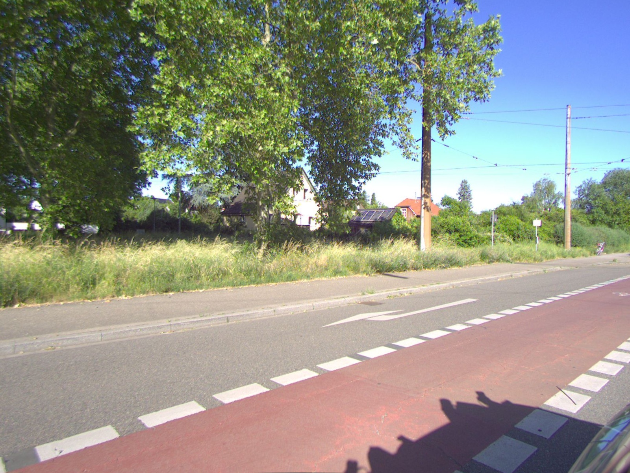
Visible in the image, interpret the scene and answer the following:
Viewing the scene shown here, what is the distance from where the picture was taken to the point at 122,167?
73.4 ft

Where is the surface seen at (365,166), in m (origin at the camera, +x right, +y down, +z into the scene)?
(2.09, -2.80, 16.19)

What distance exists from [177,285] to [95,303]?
182 cm

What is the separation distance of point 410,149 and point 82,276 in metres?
12.0

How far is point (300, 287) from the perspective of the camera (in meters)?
9.83

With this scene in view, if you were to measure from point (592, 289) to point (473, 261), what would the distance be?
6.45 m

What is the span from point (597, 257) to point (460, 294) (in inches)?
845

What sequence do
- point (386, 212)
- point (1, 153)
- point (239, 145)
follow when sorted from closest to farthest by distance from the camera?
point (239, 145) < point (1, 153) < point (386, 212)

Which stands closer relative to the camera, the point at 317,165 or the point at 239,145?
the point at 239,145

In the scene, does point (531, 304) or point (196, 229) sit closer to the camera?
point (531, 304)

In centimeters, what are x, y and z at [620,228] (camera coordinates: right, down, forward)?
(3068, -80, 4026)

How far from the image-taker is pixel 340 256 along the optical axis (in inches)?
546

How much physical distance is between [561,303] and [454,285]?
124 inches

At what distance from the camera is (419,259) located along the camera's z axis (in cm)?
1469

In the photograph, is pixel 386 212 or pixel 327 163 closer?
pixel 327 163

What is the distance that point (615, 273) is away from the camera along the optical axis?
1609cm

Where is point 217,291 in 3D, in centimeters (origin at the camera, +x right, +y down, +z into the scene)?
(-222, 120, 886)

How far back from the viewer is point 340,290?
960 cm

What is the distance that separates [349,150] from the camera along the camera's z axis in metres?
16.5

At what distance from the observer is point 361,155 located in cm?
1616

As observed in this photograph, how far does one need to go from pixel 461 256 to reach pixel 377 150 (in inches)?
225

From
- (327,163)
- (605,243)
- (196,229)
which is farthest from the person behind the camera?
(196,229)

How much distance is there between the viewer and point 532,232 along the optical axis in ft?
107
